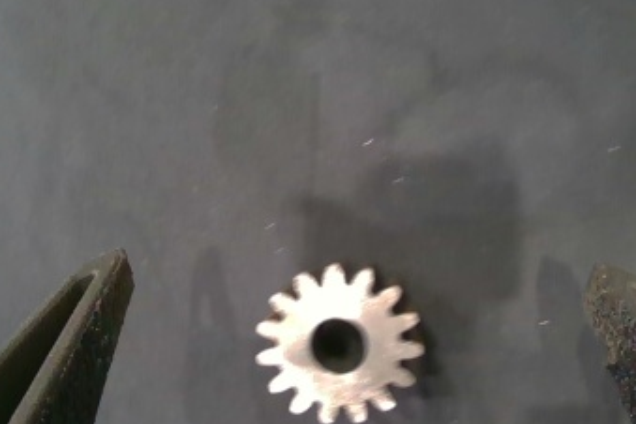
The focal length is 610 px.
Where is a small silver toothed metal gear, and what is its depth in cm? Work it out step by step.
Location: (334, 329)
Edge pixels: (276, 344), (421, 344)
Size in the image = 421 − 276 = 145 px
Physical size ≈ 3.8 cm
Depth = focal length × physical size ÷ size in the image = 610 × 3.8 ÷ 145 = 16.0 cm
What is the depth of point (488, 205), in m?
0.170
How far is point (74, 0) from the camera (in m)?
0.175
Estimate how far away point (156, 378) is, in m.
0.190
